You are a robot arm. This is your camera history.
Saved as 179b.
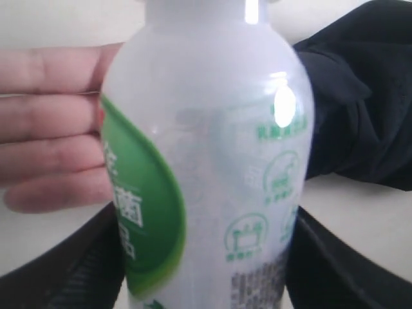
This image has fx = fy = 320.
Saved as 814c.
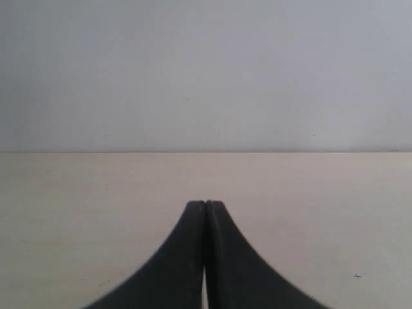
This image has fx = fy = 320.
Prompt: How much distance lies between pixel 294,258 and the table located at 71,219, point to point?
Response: It's about 31.7 cm.

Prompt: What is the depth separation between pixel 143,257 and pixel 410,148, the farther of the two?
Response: By about 47.2 cm.

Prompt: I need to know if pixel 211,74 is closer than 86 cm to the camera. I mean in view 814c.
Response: Yes.

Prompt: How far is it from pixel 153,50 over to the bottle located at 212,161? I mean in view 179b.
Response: Just about 3.1 cm.

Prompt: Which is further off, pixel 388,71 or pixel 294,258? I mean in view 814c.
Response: Looks like pixel 388,71.

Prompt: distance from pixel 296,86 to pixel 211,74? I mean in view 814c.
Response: It comes to 20.1 cm.

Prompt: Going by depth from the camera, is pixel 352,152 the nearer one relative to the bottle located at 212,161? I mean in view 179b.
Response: No.

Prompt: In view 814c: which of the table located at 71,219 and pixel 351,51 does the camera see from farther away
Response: I think pixel 351,51.

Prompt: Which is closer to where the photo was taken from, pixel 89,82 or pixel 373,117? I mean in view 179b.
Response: Pretty sure it's pixel 89,82.

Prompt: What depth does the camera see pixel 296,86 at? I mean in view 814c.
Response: Its depth is about 72.3 cm.

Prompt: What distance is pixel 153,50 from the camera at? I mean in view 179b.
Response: The depth is 7.7 cm.

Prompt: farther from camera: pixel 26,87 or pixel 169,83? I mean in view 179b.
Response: Pixel 26,87, I'd say.

